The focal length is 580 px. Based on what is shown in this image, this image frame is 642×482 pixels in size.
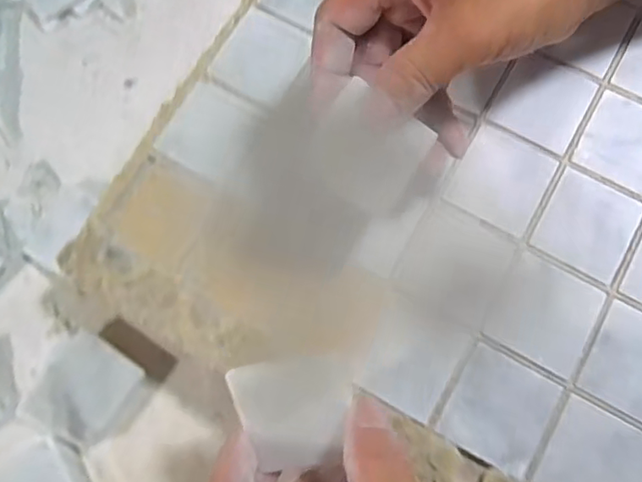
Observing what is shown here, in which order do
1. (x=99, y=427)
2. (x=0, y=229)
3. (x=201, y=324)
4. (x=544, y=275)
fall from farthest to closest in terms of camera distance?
(x=0, y=229)
(x=99, y=427)
(x=201, y=324)
(x=544, y=275)

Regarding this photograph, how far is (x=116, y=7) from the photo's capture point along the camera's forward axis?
42.1 cm

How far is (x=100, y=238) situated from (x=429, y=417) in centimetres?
19.8

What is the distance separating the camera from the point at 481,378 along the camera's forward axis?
286mm

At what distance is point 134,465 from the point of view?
1.220 feet

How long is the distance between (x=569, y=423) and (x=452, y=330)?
0.071m

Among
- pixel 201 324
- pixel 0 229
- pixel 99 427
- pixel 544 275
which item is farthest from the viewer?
pixel 0 229

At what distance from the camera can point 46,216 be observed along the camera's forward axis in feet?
1.326

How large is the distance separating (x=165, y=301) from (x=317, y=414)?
116mm

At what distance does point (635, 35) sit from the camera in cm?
28.5

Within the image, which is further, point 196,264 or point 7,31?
point 7,31

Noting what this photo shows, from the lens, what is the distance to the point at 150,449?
370mm

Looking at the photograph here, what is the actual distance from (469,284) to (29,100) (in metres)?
0.317

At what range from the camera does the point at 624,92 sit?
28.5 centimetres

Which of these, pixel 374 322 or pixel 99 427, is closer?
pixel 374 322

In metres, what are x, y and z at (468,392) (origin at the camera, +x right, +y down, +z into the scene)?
(0.074, 0.074, 0.286)

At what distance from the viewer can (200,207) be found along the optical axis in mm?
338

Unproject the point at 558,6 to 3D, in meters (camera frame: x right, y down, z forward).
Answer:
(0.096, -0.095, 0.212)

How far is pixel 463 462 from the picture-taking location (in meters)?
0.286

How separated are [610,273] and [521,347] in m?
0.059

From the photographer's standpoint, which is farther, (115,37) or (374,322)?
(115,37)

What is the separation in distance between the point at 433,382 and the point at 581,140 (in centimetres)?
14.9

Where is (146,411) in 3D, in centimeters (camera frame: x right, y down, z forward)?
(-9.3, 9.3, 37.1)
